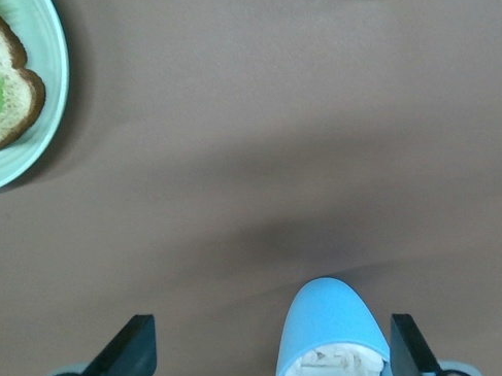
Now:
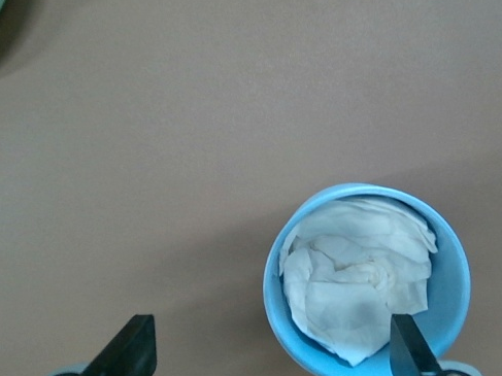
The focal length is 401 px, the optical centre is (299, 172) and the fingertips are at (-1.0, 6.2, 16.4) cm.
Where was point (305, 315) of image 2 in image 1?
out of view
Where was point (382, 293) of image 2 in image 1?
[349, 372]
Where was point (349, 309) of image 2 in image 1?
out of view
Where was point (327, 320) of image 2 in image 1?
out of view
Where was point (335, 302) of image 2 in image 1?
out of view
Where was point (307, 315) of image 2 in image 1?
out of view
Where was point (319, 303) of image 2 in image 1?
out of view
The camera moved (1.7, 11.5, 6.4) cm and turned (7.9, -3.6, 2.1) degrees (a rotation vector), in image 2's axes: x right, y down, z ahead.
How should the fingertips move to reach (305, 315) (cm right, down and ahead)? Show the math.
Match in image 1: out of view, so can't triangulate
Depth ~ 17.3 cm
Right of the camera = (x - centre x) * depth / focal length = (305 - 299) * 17.3 / 401 = 0.3 cm
Down from the camera = (y - centre y) * depth / focal length = (315 - 172) * 17.3 / 401 = 6.2 cm
Offset = (right, down, depth) - fingertips = (0.3, 6.2, 17.3) - (-1.0, 6.2, 16.4) = (1.3, 0.0, 0.9) cm
Between the fingers? maybe
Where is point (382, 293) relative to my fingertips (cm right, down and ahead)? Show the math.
Match in image 1: (349, 372)
Lens distortion: small
With the camera's turn undone = (349, 372) rotated by (-7.9, 3.6, -2.1) degrees = (389, 447)
Disparity in y = 447 - 293 = 154 px
Pixels from centre = 447 - 172 = 275 px
Depth = (focal length * move down - pixels from centre * move ahead) / disparity = (401 * 11.5 - 275 * 6.4) / 154 = (4611.5 - 1760) / 154 = 2851.5 / 154 = 18.5 cm
Right of the camera = (x - centre x) * depth / focal length = (382 - 299) * 18.5 / 401 = 3.8 cm
Down from the camera = (y - centre y) * depth / focal length = (293 - 172) * 18.5 / 401 = 5.6 cm
Offset = (right, down, depth) - fingertips = (3.8, 5.6, 18.5) - (-1.0, 6.2, 16.4) = (4.8, -0.6, 2.1) cm
Between the fingers? no
